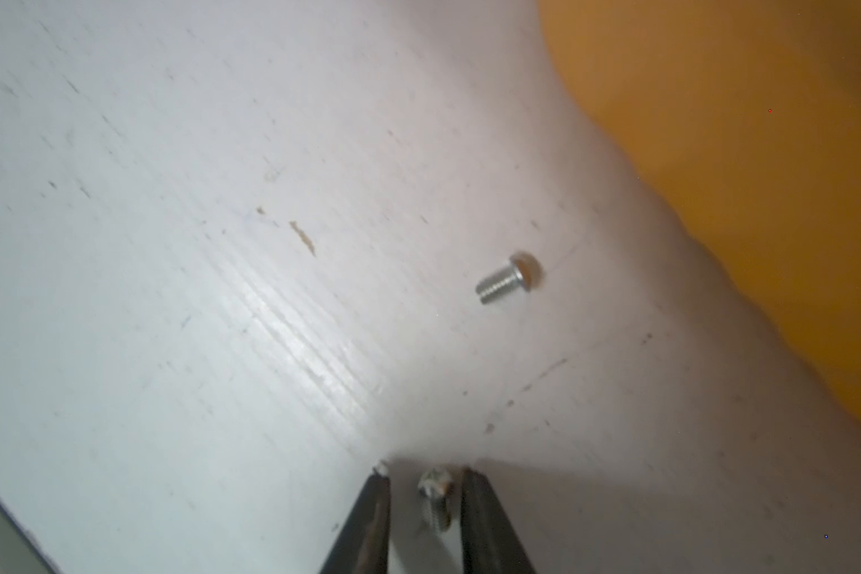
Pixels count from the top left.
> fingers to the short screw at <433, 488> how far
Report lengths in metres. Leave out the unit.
0.004
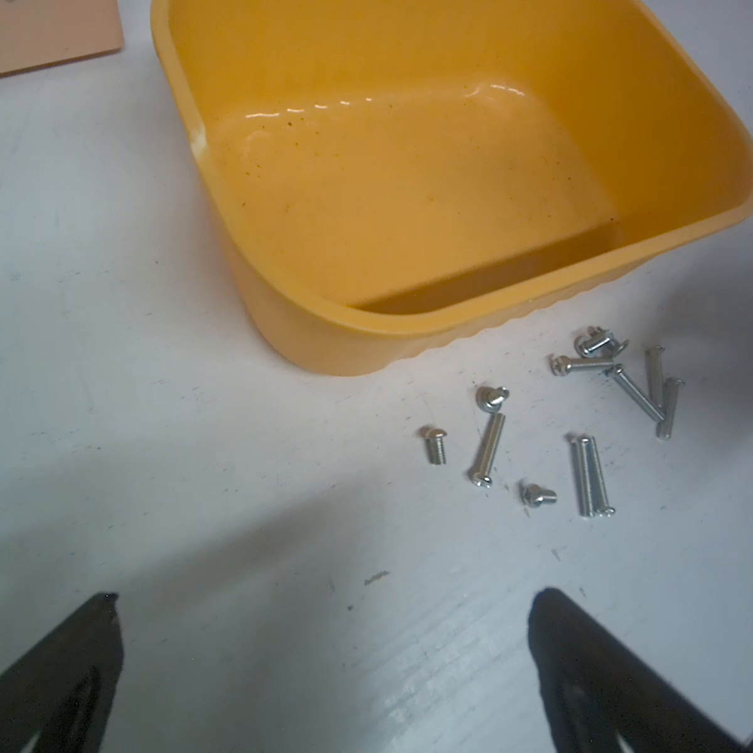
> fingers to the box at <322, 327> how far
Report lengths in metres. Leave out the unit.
0.066
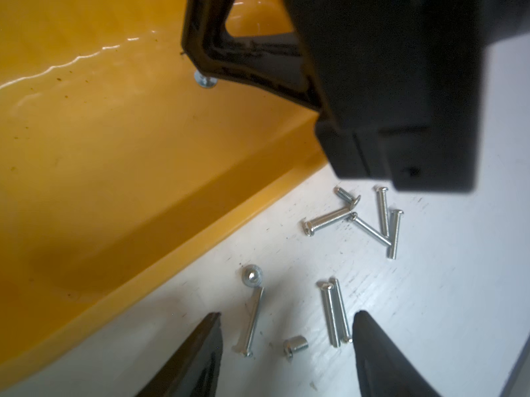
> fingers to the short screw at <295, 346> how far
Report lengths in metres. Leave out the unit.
0.039
